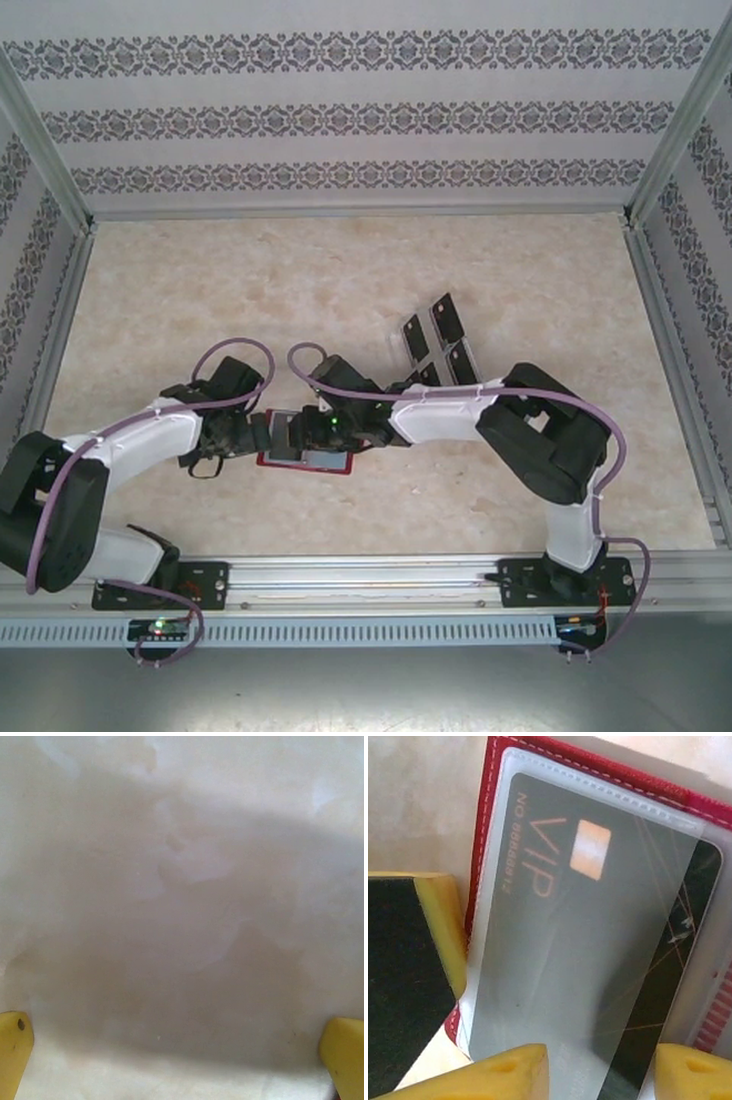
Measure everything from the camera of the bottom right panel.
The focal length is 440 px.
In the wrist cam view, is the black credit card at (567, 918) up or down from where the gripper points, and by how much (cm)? up: 2.3 centimeters
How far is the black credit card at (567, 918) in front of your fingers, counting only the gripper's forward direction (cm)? 2.3 centimeters
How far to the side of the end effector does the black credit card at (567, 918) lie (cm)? left: 0.8 centimeters
